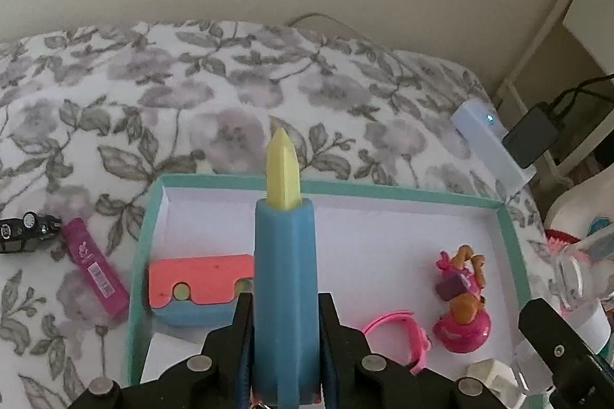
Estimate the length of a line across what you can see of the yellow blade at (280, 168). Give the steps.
Physical size: about 1.1 cm
Opposite edges: (265, 169), (298, 168)
Size in the image = sqrt((298 - 265)^2 + (169 - 168)^2) = 33 px
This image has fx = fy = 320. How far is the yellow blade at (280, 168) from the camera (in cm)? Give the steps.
Depth = focal length * physical size / size in the image = 320 * 1.1 / 33 = 10.7 cm
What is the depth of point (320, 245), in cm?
22.7
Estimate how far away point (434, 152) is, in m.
0.293
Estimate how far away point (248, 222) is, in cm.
22.6
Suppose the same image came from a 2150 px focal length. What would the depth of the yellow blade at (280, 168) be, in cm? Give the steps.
Depth = focal length * physical size / size in the image = 2150 * 1.1 / 33 = 71.7 cm
